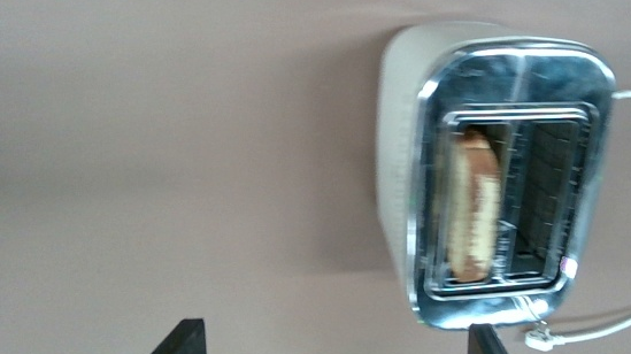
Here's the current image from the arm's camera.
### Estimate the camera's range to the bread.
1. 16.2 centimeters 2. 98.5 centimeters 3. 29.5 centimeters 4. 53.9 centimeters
3. 29.5 centimeters

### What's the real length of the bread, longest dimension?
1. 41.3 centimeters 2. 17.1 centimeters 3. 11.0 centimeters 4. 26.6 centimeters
3. 11.0 centimeters

